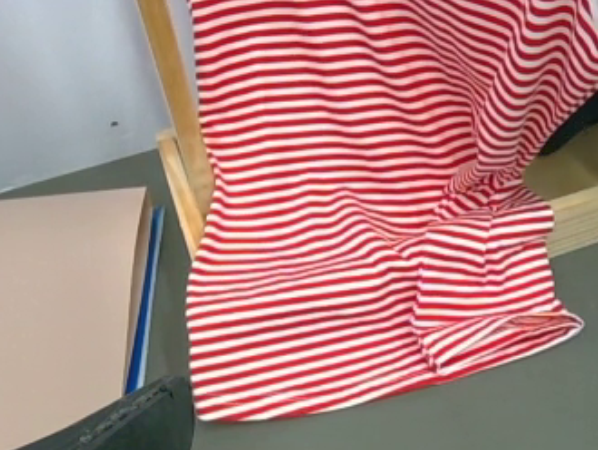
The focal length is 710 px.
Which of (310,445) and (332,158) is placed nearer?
(310,445)

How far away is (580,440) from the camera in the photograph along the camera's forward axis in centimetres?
44.7

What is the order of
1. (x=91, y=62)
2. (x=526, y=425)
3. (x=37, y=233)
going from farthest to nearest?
(x=91, y=62) > (x=37, y=233) > (x=526, y=425)

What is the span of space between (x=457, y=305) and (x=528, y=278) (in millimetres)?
66

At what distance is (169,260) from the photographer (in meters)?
0.61

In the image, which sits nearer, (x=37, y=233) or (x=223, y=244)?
(x=223, y=244)

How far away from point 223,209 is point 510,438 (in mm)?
263

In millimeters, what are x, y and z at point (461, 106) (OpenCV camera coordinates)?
(121, -88, 526)

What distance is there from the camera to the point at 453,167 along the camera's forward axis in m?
0.55

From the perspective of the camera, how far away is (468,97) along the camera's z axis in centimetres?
52.0

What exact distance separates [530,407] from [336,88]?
0.27 meters

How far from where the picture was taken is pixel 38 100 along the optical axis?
2.202 ft

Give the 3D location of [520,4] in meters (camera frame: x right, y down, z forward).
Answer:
(0.129, -0.128, 0.411)

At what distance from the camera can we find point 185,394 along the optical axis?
14.9 cm

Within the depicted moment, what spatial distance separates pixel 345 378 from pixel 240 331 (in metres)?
0.08

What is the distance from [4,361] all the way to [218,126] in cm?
23.2

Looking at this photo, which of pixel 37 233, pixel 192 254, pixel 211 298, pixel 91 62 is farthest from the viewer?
pixel 91 62

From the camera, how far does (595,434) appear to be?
448 millimetres

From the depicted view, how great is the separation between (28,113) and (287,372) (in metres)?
0.36

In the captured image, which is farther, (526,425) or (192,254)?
(192,254)

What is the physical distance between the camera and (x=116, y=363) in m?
0.52

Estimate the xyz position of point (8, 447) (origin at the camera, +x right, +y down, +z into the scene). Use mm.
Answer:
(-196, 151, 493)

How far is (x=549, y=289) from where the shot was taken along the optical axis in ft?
1.72
